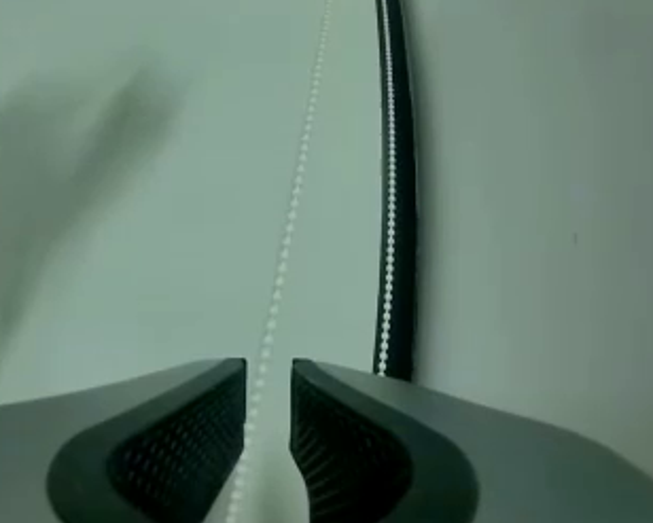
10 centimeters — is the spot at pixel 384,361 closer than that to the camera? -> no
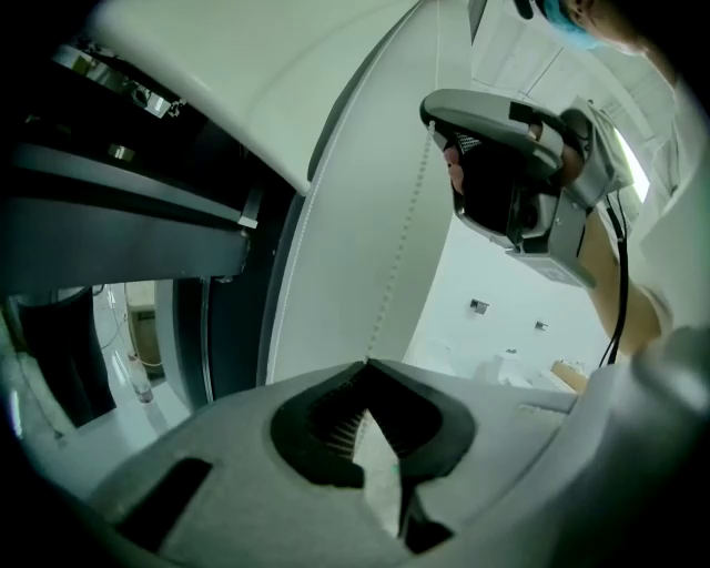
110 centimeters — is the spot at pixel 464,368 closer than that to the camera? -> no
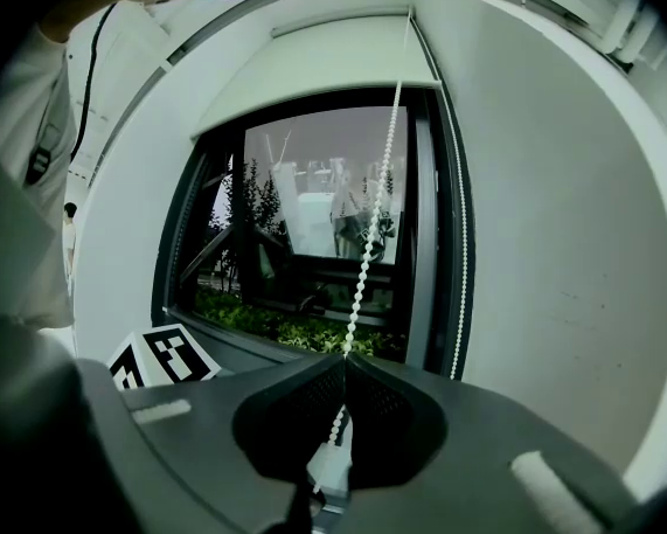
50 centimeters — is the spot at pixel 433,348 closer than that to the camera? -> yes
